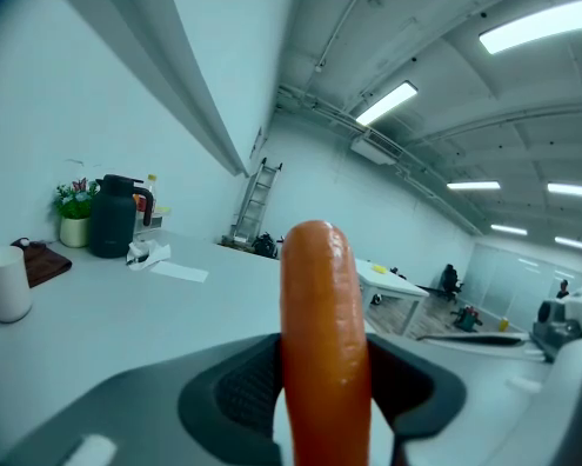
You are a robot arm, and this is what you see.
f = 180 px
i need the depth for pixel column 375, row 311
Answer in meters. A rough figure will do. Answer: Approximately 2.2m
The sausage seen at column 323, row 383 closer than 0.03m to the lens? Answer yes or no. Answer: No
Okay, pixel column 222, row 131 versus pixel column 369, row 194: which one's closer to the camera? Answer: Pixel column 222, row 131
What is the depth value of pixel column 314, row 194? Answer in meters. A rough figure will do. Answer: Approximately 3.6m
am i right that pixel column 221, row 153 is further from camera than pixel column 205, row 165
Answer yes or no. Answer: Yes
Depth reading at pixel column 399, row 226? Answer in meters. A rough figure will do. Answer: Approximately 4.0m
